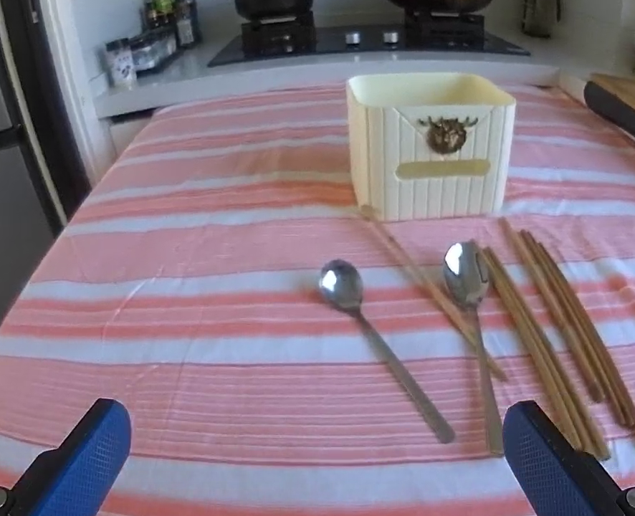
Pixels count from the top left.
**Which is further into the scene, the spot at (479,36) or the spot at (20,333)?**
the spot at (479,36)

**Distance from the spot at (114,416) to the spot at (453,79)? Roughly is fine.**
50 cm

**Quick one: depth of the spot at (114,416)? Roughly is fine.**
10 cm

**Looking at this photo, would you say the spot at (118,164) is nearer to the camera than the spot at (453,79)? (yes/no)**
no

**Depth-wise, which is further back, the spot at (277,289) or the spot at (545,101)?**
the spot at (545,101)

